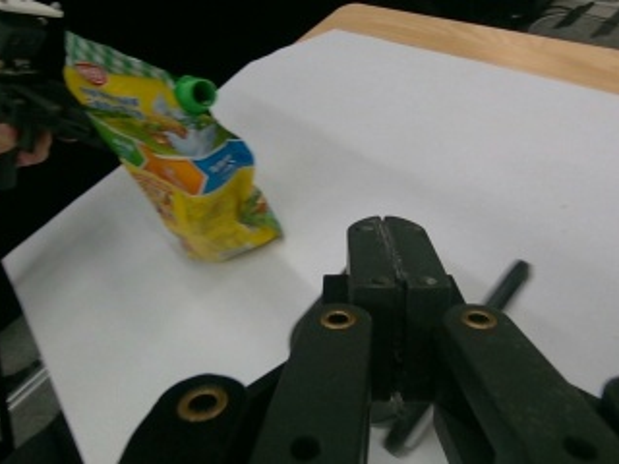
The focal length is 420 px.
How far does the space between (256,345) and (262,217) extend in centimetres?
10.8

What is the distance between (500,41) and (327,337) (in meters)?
0.502

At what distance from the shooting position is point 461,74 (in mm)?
429

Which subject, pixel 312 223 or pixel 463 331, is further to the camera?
pixel 312 223

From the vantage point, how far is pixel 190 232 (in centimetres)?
34.5

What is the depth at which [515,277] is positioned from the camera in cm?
27.7

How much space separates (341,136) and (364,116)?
34mm

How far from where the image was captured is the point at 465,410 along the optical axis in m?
0.065

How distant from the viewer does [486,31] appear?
1.567 ft

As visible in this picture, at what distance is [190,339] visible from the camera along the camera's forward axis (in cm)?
35.7

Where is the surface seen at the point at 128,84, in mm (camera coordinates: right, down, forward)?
(-112, -93, 273)

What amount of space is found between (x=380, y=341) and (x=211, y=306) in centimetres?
30.7

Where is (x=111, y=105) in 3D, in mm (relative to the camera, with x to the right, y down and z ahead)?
(-130, -84, 290)

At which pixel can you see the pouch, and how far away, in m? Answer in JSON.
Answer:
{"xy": [182, 165], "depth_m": 0.297}

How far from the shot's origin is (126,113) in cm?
29.2

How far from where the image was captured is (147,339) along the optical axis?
0.375 metres

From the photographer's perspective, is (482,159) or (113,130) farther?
(482,159)

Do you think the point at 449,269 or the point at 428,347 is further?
the point at 449,269
